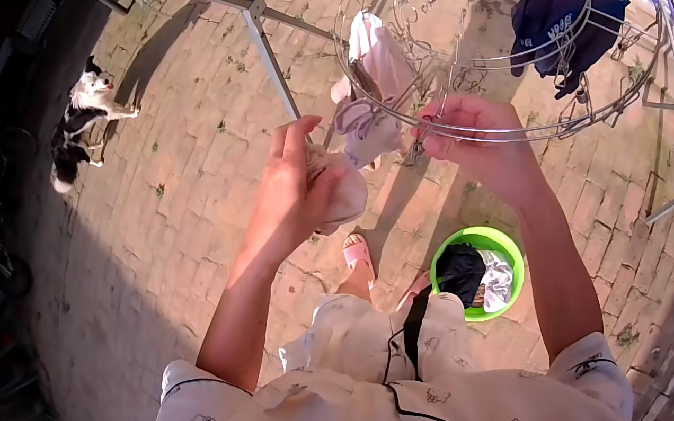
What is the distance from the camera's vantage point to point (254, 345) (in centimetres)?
30.8

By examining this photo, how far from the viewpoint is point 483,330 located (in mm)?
1183

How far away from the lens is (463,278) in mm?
1147

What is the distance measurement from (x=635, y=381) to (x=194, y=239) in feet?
7.971

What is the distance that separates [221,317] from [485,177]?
0.272 metres

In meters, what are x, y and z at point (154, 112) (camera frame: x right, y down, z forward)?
(-1.201, -0.610, 1.797)

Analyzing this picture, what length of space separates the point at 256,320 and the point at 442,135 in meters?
0.240

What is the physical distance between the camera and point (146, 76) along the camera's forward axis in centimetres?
183.6

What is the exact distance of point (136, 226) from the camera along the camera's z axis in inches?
68.94

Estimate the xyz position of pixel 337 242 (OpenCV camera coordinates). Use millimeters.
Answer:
(0, 141, 1416)

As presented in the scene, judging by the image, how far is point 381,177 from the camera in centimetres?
132.8

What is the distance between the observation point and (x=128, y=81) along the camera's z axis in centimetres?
188.7

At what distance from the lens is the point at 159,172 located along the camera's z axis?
1.729 metres

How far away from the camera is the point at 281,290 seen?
4.746ft

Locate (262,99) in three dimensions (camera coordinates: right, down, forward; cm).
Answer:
(-39.3, -55.9, 156.4)
